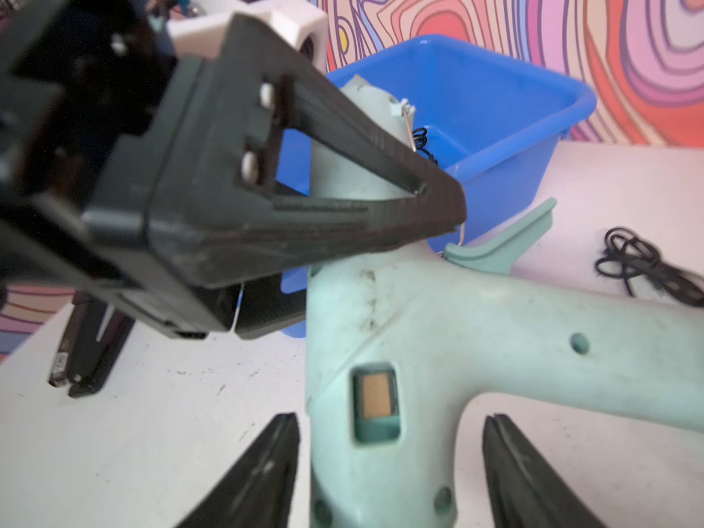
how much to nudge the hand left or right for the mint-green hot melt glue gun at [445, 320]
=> right: 1.3 cm
